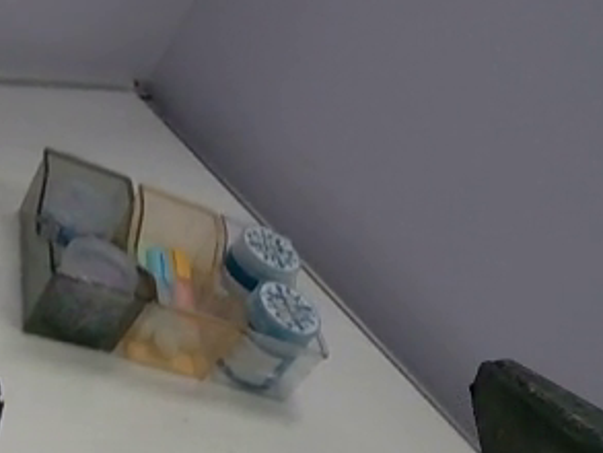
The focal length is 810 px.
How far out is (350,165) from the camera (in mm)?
919

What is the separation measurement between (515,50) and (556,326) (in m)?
0.276

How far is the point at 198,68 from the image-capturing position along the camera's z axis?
1015 mm

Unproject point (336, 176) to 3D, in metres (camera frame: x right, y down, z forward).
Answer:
(0.039, -0.056, 0.930)

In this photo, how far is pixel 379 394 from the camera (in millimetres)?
782

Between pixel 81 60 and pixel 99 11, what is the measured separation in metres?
0.067

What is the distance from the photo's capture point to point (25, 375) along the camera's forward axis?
538 mm

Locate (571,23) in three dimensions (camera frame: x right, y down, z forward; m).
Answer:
(0.252, -0.189, 0.782)

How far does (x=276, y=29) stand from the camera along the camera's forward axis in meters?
0.951

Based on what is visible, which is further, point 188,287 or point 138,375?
point 188,287

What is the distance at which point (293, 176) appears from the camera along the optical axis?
960mm

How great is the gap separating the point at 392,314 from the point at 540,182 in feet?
0.718

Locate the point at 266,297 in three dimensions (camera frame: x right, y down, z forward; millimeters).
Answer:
(-29, 58, 651)

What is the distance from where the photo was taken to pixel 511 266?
2.741ft

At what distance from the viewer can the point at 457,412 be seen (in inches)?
34.55

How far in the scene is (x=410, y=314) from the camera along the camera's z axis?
89.8cm

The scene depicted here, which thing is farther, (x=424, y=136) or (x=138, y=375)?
(x=424, y=136)

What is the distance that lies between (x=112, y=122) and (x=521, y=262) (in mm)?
461

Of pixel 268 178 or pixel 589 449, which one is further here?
pixel 268 178

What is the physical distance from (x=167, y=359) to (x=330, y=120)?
40.1 centimetres

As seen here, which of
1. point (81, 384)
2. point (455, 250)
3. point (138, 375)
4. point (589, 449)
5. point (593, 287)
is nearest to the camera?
point (589, 449)

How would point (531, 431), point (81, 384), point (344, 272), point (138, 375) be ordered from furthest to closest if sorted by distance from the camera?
point (344, 272)
point (138, 375)
point (81, 384)
point (531, 431)

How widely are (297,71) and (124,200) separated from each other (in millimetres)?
345
